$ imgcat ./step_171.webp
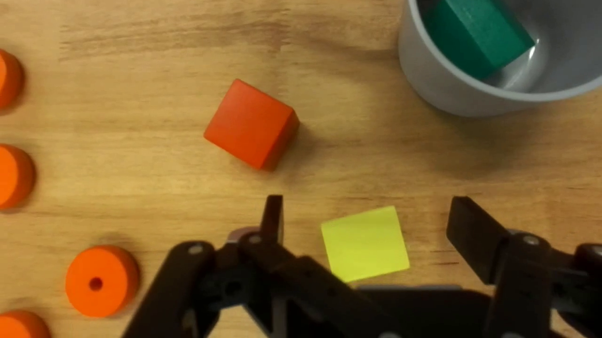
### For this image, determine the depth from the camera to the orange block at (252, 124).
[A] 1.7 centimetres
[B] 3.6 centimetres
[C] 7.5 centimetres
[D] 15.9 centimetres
D

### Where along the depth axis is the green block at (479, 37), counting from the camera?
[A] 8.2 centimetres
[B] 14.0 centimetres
B

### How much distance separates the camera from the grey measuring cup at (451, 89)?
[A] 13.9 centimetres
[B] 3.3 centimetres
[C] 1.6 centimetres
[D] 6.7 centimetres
A

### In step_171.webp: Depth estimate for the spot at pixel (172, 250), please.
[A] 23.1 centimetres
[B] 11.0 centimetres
B

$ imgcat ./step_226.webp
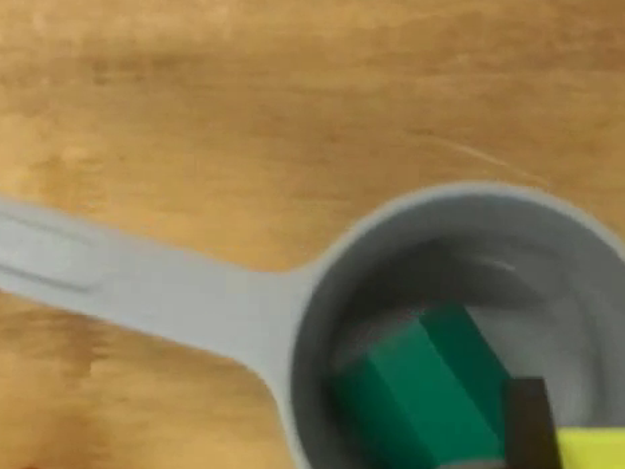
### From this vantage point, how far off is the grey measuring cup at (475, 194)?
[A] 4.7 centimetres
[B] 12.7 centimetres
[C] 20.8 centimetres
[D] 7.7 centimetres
C

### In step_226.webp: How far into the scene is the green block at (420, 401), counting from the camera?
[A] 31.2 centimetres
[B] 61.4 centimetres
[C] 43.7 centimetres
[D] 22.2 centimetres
D

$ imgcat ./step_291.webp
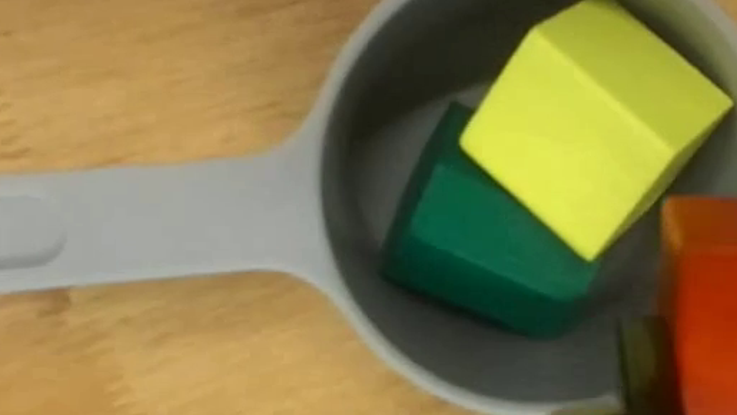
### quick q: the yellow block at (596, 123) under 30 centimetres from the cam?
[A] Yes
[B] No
A

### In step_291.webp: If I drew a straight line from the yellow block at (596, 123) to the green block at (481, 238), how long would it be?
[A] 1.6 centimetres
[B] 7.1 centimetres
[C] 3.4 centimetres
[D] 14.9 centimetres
C

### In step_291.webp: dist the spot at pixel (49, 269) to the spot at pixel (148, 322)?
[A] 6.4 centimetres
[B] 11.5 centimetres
A

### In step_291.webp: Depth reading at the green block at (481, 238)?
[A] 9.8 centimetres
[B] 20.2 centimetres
B

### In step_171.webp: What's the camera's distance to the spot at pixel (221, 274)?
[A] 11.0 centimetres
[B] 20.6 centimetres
A

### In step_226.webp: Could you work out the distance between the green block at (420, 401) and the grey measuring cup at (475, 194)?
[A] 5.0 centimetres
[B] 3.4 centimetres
A

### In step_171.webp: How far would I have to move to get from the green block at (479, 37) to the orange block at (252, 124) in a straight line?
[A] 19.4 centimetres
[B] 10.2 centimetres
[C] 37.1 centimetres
B

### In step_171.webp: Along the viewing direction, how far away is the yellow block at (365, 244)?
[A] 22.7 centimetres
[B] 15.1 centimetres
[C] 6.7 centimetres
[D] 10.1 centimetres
B

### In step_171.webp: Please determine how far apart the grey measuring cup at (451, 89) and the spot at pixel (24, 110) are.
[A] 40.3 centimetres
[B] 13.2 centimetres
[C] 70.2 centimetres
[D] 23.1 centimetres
D

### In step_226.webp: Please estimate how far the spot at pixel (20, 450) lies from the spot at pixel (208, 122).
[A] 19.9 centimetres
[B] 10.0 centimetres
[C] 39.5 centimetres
B

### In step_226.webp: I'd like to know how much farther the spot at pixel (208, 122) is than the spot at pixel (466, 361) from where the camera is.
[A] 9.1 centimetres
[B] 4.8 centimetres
B

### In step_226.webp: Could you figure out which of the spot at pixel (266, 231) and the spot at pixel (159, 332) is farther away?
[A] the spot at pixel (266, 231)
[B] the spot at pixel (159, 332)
A

